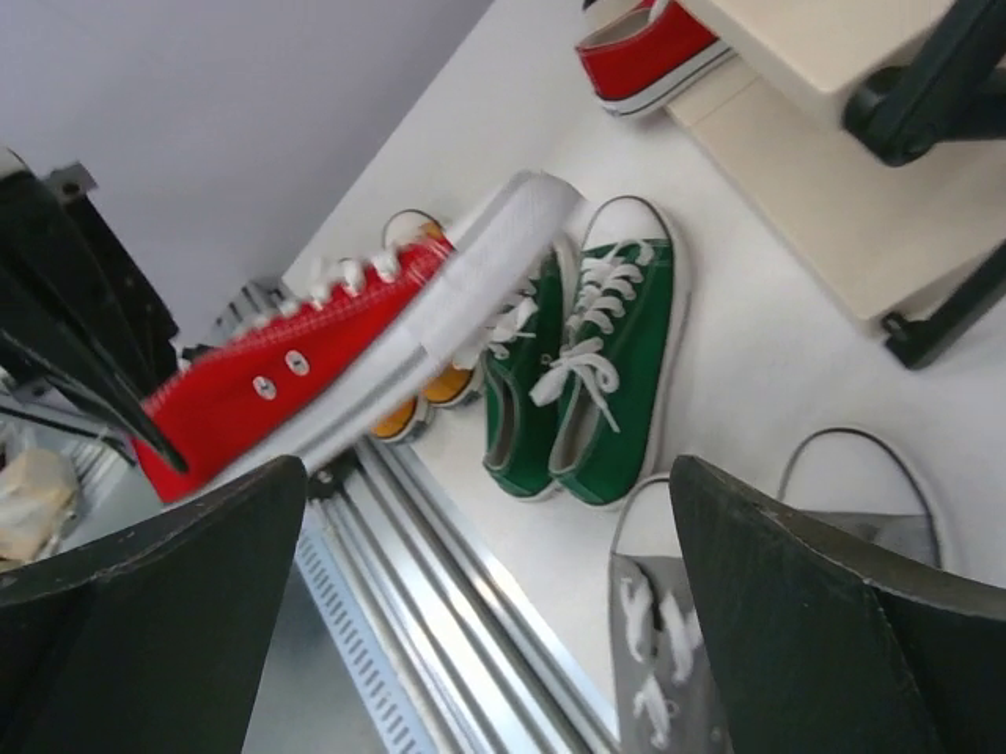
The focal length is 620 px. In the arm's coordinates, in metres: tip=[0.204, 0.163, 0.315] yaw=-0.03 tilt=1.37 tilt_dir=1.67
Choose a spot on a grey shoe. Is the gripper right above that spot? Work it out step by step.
Grey shoe: at (665, 690)
Spot straight below the gripper: (751, 599)
Gap right in the picture ≈ -0.039 m
Gap up in the picture ≈ -0.051 m
Picture right, in the arm's axes = (cos(yaw), sin(yaw)) = (cos(-0.03), sin(-0.03)) = (1.000, -0.030)
Picture up, in the arm's axes = (-sin(yaw), cos(yaw)) = (0.030, 1.000)
Move = gap right × picture right + gap up × picture up = -0.039 × (1.000, -0.030) + (-0.051) × (0.030, 1.000) = (-0.041, -0.050) m
Goal = tip + move = (0.204, 0.163) + (-0.041, -0.050) = (0.163, 0.113) m
Length of the move = √((-0.041)² + (-0.050)²) = 0.065 m
Lined up (within 0.02 m)? 0.065 ≥ 0.02, so no
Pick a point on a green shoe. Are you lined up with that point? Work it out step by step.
Green shoe: at (623, 329)
Spot straight below the gripper: (751, 599)
Gap right in the picture ≈ -0.047 m
Gap up in the picture ≈ 0.184 m
Picture right, in the arm's axes = (cos(yaw), sin(yaw)) = (cos(-0.03), sin(-0.03)) = (1.000, -0.030)
Picture up, in the arm's axes = (-sin(yaw), cos(yaw)) = (0.030, 1.000)
Move = gap right × picture right + gap up × picture up = -0.047 × (1.000, -0.030) + 0.184 × (0.030, 1.000) = (-0.041, 0.185) m
Goal = tip + move = (0.204, 0.163) + (-0.041, 0.185) = (0.163, 0.348) m
Length of the move = √((-0.041)² + 0.185²) = 0.189 m
Lined up (within 0.02 m)? 0.189 ≥ 0.02, so no
